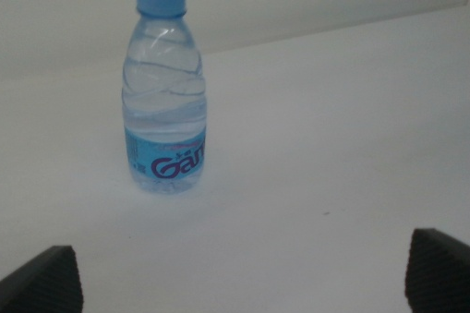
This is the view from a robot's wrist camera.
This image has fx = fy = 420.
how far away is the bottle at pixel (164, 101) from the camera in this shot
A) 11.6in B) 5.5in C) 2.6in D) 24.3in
A
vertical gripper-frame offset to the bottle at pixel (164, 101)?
0.2in up
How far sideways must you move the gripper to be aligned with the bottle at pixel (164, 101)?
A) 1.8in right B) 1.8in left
B
